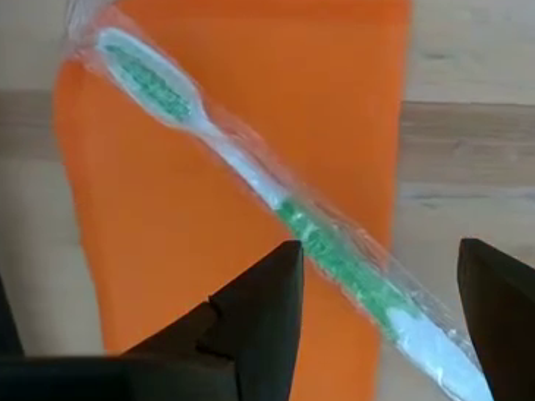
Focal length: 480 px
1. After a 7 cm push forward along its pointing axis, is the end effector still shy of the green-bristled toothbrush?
No
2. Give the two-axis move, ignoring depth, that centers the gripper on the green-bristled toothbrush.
I'd say 6.1 cm to the left and 3.7 cm up.
